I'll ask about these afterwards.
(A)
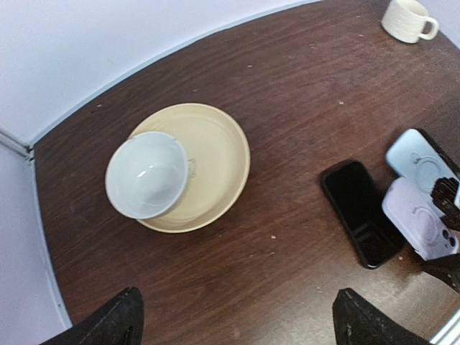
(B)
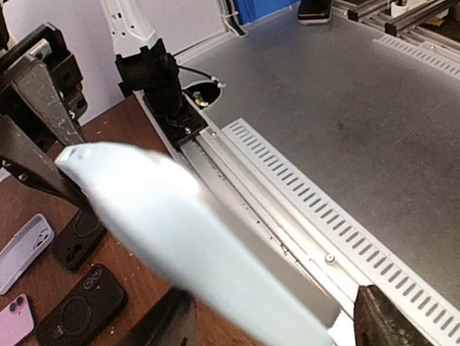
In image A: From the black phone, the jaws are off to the left as seen in the photo.
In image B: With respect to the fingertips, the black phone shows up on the left side of the frame.
